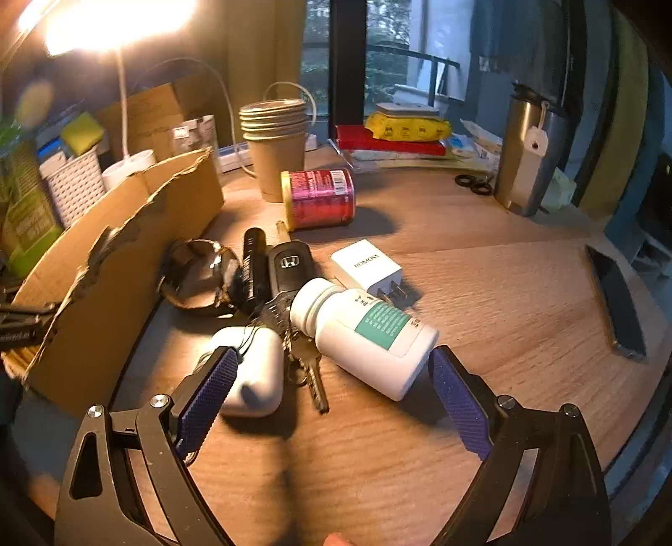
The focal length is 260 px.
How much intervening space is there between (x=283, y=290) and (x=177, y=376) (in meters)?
0.09

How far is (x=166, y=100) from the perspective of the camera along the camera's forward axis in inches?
9.44

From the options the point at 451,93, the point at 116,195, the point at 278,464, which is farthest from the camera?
the point at 451,93

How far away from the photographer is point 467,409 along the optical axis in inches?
2.74

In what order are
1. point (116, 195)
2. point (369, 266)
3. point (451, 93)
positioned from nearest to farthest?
point (369, 266) < point (116, 195) < point (451, 93)

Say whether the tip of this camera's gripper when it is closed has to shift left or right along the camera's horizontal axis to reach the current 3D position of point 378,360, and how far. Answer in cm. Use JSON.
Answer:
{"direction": "right", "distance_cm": 1.9}

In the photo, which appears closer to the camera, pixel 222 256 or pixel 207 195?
pixel 222 256

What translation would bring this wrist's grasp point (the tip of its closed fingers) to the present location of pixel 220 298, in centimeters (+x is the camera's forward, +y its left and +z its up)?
(2.1, 7.1, 2.2)

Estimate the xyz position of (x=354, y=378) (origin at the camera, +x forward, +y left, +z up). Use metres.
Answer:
(0.140, -0.013, -0.059)

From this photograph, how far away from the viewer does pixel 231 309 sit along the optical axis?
0.16 meters

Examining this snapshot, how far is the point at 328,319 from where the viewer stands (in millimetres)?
124

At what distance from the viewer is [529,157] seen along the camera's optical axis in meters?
0.21

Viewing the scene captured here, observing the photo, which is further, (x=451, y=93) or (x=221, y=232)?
(x=451, y=93)

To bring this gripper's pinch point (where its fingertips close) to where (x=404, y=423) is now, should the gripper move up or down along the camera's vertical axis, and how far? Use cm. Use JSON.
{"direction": "down", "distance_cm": 4.3}

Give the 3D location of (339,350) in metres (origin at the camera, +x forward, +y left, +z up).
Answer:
(0.119, -0.003, -0.036)

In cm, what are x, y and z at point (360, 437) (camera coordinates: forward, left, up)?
(11.4, -1.4, -8.4)

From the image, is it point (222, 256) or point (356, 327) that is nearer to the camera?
point (356, 327)

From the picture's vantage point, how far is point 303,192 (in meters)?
0.20

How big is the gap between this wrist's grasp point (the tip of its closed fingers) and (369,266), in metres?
0.07

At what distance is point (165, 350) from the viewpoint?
0.15 meters

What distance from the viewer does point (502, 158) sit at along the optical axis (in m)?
0.26

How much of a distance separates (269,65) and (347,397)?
488mm

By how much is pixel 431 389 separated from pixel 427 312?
0.189 ft

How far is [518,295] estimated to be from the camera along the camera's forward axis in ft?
0.58

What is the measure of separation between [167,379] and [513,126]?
414mm

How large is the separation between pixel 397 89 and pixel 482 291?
2749mm

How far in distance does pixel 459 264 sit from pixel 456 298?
0.04 metres
